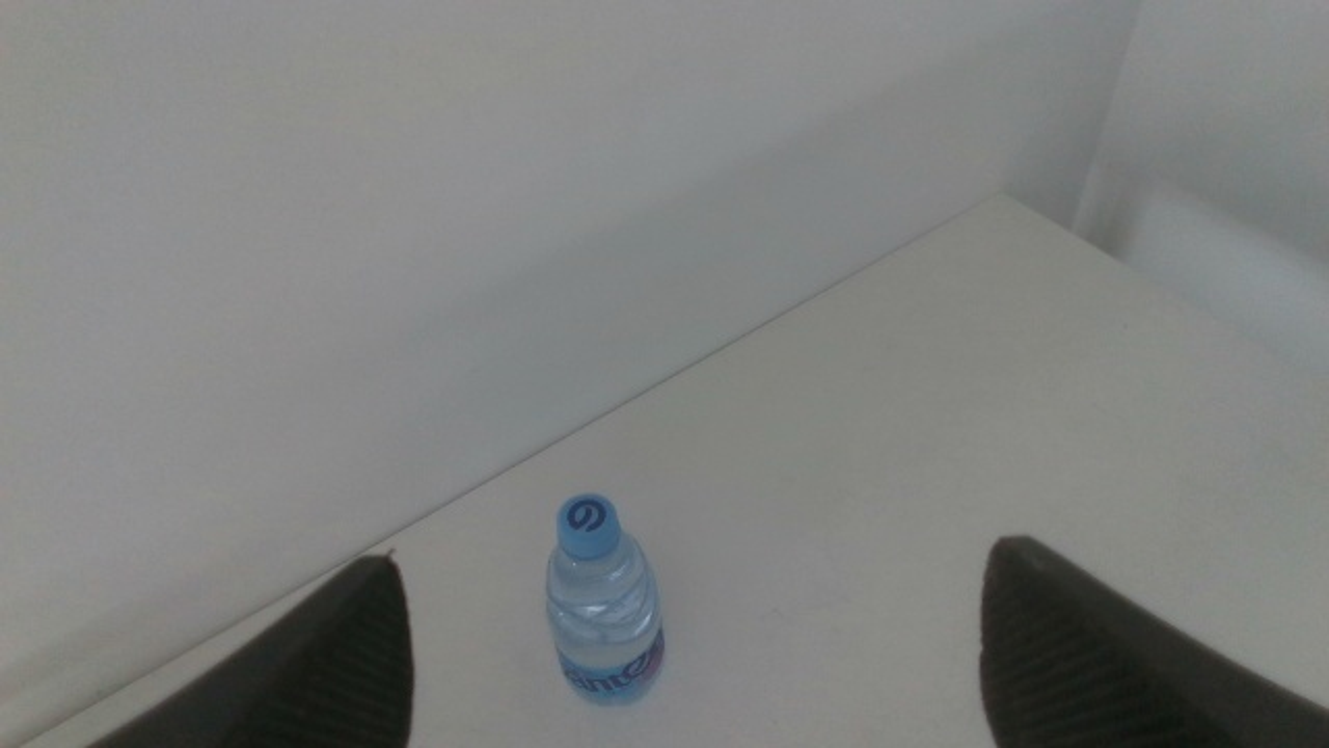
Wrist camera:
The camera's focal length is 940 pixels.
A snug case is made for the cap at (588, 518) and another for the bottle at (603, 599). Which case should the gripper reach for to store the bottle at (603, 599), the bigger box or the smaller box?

the bigger box

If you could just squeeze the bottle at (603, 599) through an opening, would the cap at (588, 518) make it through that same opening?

yes

